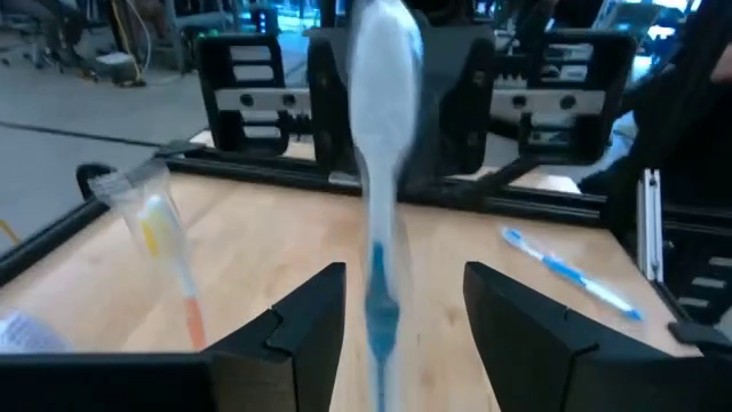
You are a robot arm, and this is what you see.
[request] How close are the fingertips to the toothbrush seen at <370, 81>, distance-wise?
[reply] roughly 0.055m
